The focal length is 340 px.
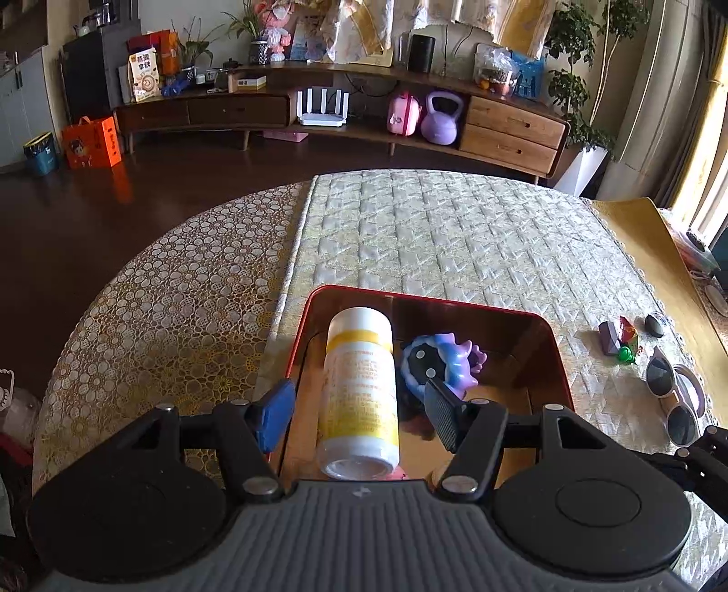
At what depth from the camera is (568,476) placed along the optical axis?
54 mm

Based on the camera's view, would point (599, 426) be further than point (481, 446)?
Yes

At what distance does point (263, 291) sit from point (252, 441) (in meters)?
0.253

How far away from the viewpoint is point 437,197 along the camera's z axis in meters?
0.459

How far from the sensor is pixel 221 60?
1.467m

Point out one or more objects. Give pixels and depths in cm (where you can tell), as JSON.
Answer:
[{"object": "yellow band", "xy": [359, 337]}, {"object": "gold floor", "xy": [435, 454], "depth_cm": 21.8}]

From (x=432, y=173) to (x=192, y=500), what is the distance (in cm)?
53.5

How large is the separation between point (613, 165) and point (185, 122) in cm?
231.7

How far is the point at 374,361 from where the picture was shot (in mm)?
197

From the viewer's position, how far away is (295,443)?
211mm

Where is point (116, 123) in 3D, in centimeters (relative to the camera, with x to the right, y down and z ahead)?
(-144.4, -106.8, 142.3)

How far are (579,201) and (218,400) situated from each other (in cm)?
67.5

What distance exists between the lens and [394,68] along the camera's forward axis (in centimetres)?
141.7

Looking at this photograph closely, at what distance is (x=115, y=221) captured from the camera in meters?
1.177

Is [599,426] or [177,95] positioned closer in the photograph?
[599,426]

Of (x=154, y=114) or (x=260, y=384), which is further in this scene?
(x=154, y=114)

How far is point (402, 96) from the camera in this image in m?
1.375

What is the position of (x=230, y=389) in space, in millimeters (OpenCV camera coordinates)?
(-99, 65, 243)
